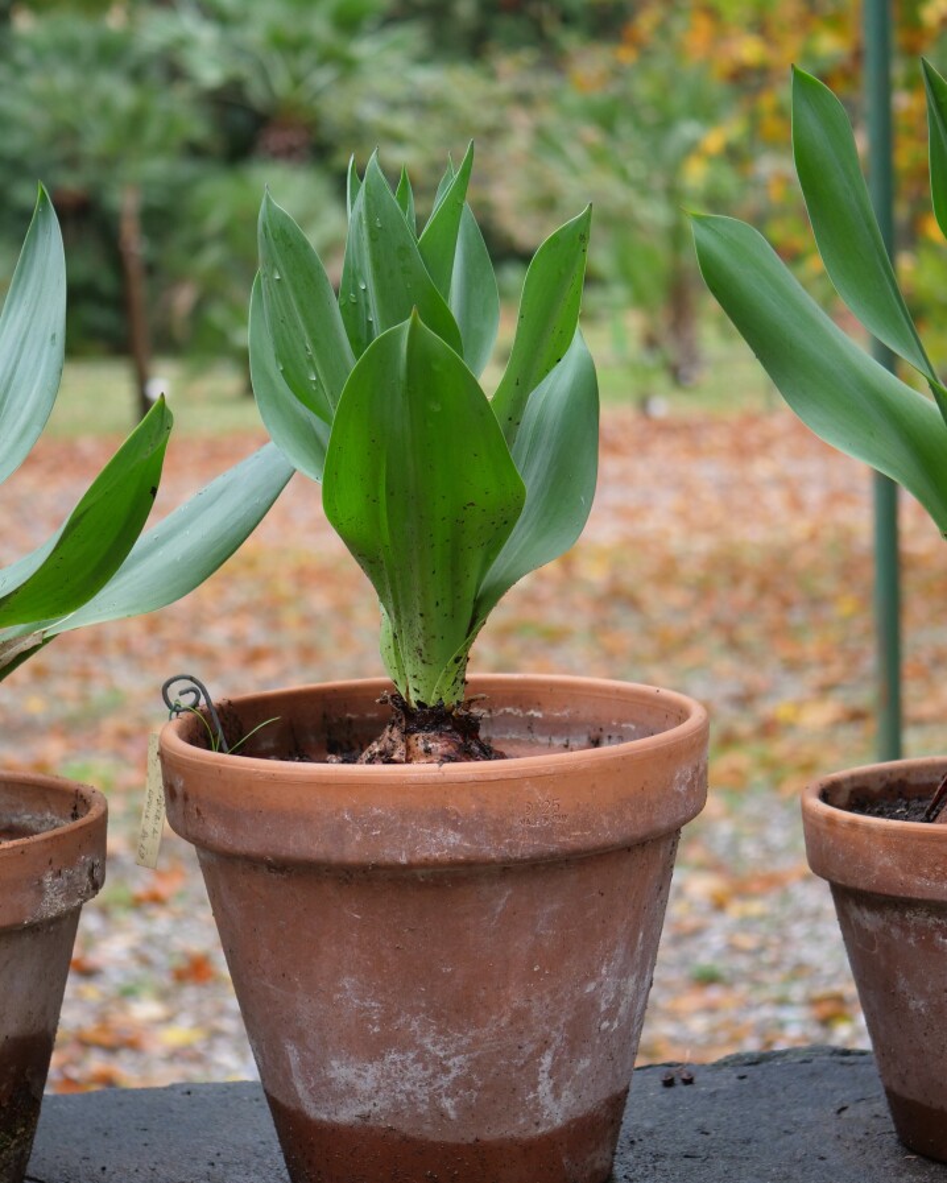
### Depth estimate for the green plant at 427,412, please. Roughly is fine. Write numbers in words.
Ninety-nine centimetres.

### What depth would a depth sensor at the camera report for the green leaf at 421,497? Roughly is fine. Write numbers in words.
One hundred three centimetres.

### Please report the distance between the lens and the plant label tag. Roughly is fine. Write numbers in words.
One hundred eleven centimetres.

### Can you tell me which is farther away, point 354,446 or point 355,697?
Point 355,697.

